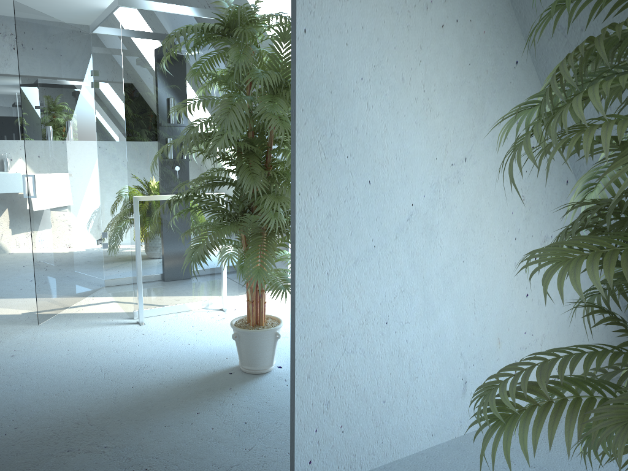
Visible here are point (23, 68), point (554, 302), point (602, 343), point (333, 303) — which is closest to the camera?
point (23, 68)

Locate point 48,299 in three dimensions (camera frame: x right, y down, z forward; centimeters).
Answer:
(-68, 16, 139)

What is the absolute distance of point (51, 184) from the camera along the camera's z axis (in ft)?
4.43

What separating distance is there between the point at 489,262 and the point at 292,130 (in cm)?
105

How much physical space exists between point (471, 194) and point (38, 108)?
4.97ft

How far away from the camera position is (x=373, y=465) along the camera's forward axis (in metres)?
2.05

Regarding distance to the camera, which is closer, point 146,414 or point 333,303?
point 146,414

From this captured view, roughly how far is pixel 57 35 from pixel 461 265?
158 centimetres

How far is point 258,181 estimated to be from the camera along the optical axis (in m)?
1.65

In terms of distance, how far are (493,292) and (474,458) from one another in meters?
0.66

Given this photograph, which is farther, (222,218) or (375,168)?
(375,168)

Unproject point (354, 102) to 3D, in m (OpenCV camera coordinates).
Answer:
(0.13, -0.43, 1.77)

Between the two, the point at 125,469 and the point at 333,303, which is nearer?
the point at 125,469

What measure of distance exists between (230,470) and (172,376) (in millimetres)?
398

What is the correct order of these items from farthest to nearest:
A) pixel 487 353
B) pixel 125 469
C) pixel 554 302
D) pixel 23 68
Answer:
pixel 554 302
pixel 487 353
pixel 125 469
pixel 23 68

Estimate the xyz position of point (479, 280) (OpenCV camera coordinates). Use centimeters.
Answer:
(67, 18, 221)

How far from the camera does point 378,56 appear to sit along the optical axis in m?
1.79

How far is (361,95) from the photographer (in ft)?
5.83

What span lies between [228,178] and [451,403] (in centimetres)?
134

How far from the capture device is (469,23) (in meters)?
1.98

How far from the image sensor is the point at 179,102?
1.49m

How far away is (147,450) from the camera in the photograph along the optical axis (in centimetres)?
158

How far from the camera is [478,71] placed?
6.68 feet
